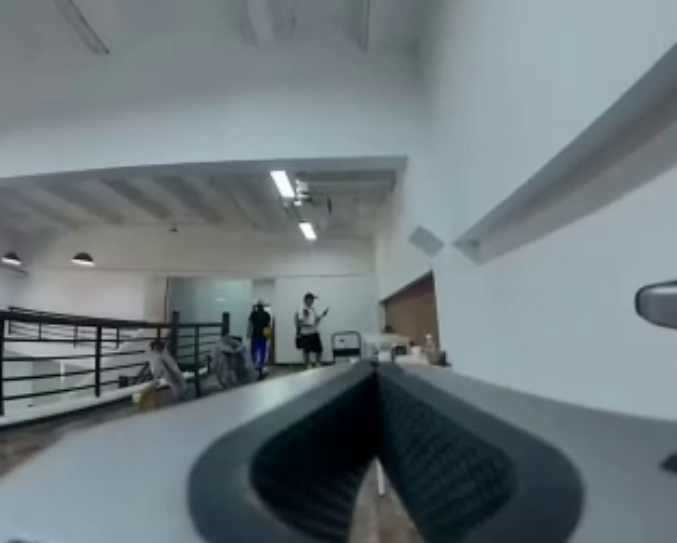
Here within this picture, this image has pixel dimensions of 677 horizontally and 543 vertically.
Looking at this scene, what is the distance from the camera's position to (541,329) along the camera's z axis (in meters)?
1.194

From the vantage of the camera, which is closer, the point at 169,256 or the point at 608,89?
the point at 608,89

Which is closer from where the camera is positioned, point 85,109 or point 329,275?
point 85,109

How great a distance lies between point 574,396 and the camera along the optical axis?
980 mm

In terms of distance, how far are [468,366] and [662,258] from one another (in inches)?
50.94

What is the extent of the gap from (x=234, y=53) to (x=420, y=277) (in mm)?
2582

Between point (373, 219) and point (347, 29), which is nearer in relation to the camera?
point (347, 29)

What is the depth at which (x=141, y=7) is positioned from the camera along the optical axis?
189.7cm

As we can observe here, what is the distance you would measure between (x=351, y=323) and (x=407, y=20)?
5.729m

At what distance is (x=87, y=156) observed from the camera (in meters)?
2.144

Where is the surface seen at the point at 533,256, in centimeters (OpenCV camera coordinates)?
(81.0, -3.8, 122.6)

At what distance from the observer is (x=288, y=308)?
6865 mm

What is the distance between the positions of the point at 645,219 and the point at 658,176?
120 mm

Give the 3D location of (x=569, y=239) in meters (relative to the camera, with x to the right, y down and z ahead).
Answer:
(0.801, -0.084, 0.967)

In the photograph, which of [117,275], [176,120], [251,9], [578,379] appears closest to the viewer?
[578,379]

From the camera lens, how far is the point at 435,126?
1917 mm

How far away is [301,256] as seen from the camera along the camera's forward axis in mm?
6744

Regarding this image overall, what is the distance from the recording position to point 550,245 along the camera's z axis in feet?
3.584

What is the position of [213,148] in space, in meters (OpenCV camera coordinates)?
(-0.896, -0.832, 2.112)

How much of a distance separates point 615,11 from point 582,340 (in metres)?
0.983

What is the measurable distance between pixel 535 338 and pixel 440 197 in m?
1.021

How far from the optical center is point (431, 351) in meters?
2.119

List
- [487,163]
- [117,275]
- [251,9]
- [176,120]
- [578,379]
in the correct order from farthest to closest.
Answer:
[117,275]
[176,120]
[251,9]
[487,163]
[578,379]
